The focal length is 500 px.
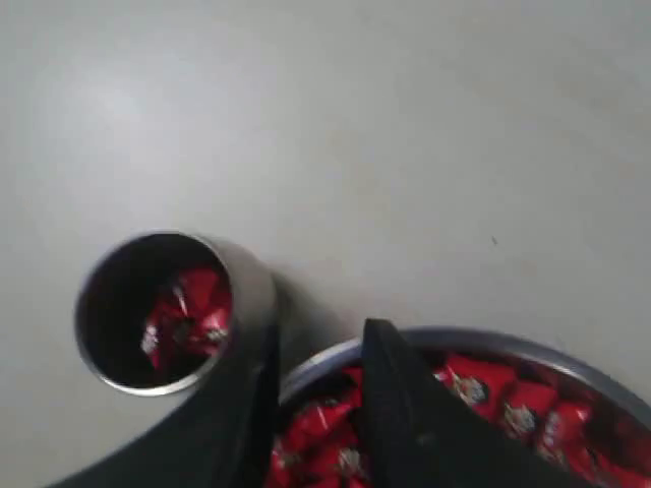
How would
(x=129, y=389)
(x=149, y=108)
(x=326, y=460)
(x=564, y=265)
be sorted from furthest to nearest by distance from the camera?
(x=149, y=108), (x=564, y=265), (x=326, y=460), (x=129, y=389)

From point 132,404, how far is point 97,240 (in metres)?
0.093

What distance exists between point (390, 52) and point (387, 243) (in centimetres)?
10.9

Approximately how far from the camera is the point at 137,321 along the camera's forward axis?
0.226 m

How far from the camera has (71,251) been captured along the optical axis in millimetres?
290

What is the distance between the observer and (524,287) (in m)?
0.247

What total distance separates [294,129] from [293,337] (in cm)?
11.4

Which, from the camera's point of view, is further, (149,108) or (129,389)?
(149,108)

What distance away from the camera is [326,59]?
0.289 meters

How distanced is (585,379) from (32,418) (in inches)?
10.85

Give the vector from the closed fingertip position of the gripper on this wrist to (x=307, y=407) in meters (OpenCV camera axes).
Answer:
(-0.006, 0.051, 0.105)

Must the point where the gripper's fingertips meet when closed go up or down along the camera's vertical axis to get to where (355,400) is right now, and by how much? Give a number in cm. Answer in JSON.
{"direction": "down", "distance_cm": 4.6}

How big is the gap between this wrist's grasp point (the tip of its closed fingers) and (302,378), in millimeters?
106

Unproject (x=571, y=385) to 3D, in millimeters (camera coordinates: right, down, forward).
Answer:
(103, 68, 211)

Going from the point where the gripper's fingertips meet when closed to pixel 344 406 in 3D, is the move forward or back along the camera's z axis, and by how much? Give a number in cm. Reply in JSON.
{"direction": "forward", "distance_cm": 9.9}

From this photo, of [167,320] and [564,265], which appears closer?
[167,320]

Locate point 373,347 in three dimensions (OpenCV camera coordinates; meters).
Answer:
(0.010, 0.025, 0.102)

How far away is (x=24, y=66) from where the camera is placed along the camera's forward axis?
1.054ft

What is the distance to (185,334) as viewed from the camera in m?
0.225

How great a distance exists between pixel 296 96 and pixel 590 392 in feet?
0.674

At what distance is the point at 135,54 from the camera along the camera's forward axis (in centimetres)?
31.0

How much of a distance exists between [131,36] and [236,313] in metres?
0.213

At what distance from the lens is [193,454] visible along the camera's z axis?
6.6 centimetres

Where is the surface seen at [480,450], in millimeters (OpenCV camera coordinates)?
(21, 30, 67)

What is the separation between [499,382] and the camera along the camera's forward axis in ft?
0.709

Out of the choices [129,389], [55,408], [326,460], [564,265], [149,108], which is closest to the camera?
[129,389]

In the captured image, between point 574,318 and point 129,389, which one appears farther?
point 574,318
